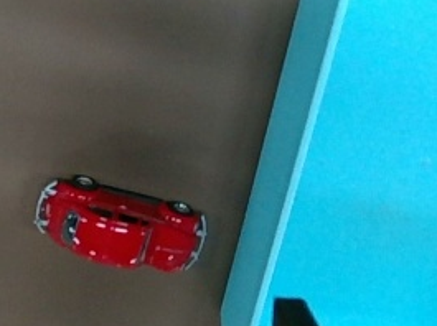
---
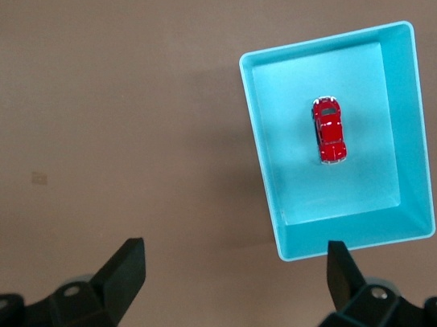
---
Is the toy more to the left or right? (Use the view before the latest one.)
left
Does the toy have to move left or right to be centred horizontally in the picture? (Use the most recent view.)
left
